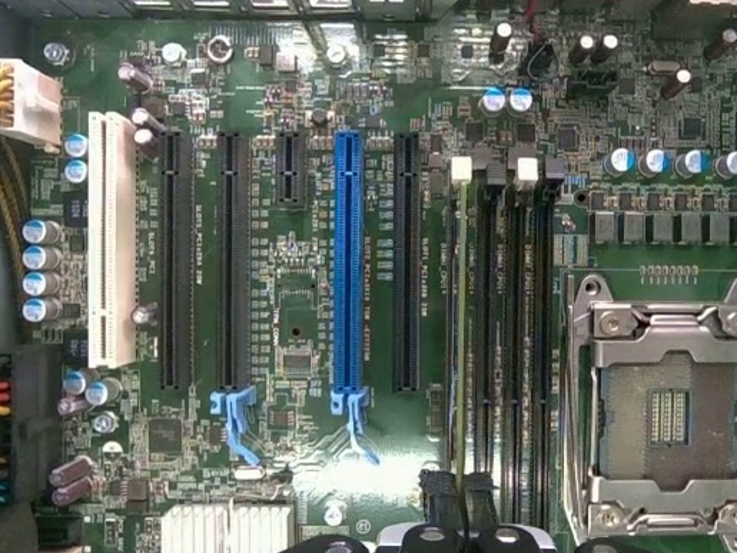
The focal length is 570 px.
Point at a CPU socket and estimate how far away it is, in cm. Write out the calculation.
Location: (670, 441)
Endpoints: (673, 533), (677, 303)
Apparent size = √((677 - 673)² + (533 - 303)²) = 230 px
Real size ≈ 8.4 cm
Distance from the camera = focal length · real size / apparent size = 570 · 8.4 / 230 = 20.8 cm
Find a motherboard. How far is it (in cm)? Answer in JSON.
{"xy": [261, 274], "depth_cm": 20.3}
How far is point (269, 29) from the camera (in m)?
0.201
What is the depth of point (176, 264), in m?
0.197
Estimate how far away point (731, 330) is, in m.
0.201
